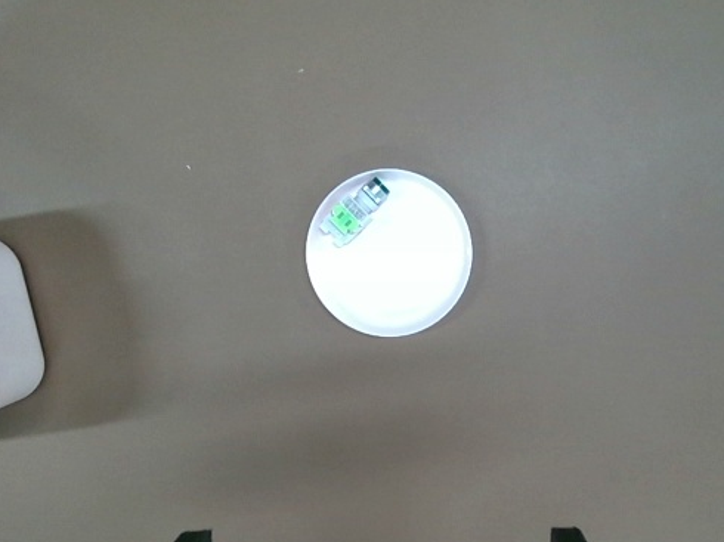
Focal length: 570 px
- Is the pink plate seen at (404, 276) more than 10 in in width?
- no
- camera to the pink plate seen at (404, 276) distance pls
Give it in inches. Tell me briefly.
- In this image, the depth of the pink plate seen at (404, 276) is roughly 25.5 in.
